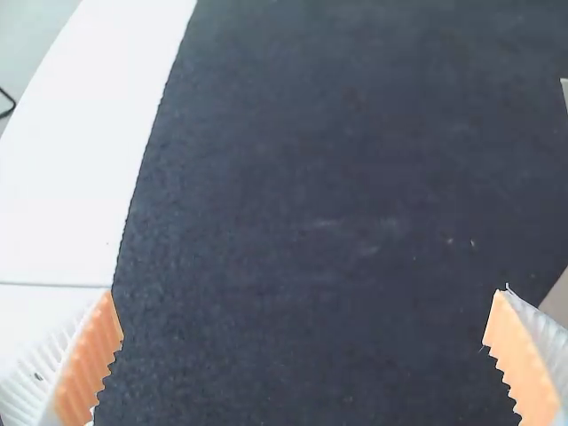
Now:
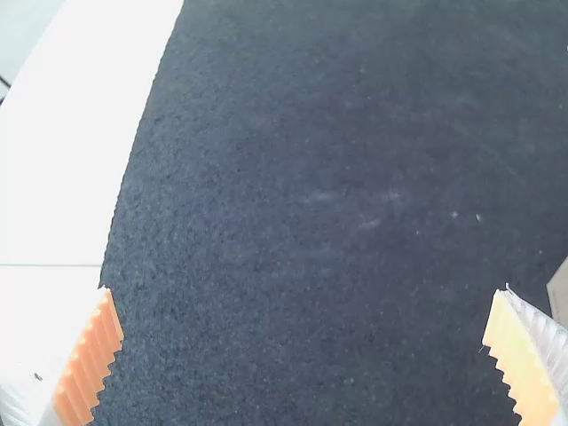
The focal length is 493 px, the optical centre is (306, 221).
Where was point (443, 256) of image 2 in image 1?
[439, 281]
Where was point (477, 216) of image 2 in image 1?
[472, 243]
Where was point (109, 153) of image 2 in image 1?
[117, 177]
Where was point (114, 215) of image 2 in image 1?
[122, 238]
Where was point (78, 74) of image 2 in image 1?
[84, 97]
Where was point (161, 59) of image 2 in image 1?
[166, 84]
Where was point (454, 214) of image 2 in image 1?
[450, 240]
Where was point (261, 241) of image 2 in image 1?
[265, 266]
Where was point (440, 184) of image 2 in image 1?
[437, 211]
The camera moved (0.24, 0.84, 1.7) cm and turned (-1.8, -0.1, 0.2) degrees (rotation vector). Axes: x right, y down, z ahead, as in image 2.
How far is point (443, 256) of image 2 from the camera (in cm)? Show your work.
In image 1: (439, 281)
Lens distortion: small
Corrected for the turn = (439, 281) rotated by (1.8, 0.1, -0.2) degrees = (440, 265)
Shift in y = 265 − 256 = 9 px, too small to triangulate
Estimated depth ≈ 35.8 cm
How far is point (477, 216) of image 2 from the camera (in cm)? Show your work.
In image 1: (472, 243)
Lens distortion: too large to triangulate
Estimated depth ≈ 37.4 cm
